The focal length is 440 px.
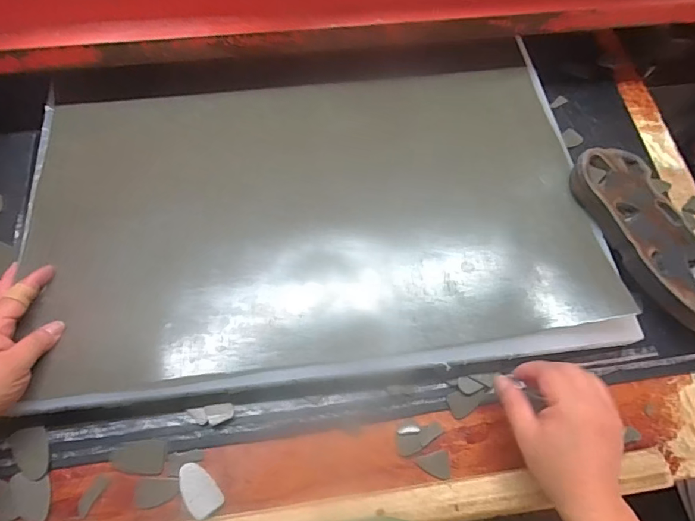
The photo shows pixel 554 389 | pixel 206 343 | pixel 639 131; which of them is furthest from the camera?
pixel 639 131

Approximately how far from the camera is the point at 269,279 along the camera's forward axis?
0.42m

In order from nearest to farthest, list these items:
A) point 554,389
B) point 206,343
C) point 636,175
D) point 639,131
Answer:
1. point 554,389
2. point 206,343
3. point 636,175
4. point 639,131

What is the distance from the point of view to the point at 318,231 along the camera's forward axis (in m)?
0.45

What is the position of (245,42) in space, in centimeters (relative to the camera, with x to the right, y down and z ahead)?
(-11.1, -23.6, 46.9)

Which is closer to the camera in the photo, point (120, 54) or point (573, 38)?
point (120, 54)

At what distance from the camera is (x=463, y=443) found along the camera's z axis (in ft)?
1.36

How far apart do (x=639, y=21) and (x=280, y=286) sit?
0.55 m

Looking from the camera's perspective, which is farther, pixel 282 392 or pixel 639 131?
pixel 639 131

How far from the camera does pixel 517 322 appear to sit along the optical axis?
421 mm

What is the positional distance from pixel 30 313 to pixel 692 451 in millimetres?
647

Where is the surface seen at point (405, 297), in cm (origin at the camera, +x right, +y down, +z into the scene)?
(5.6, 3.6, 42.4)

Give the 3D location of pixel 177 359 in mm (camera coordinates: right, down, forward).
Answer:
(-152, 88, 384)

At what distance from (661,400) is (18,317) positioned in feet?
2.05

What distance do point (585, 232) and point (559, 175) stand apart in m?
0.07

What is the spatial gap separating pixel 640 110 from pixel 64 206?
73.5 centimetres

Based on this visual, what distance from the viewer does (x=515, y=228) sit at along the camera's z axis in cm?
46.9

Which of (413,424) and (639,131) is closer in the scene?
(413,424)

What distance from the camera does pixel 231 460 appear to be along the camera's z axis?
1.296 feet

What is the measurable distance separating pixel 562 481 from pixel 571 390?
69 mm

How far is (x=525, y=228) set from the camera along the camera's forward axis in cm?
46.8

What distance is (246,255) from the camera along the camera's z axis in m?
0.43

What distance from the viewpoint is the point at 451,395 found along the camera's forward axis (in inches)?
16.91
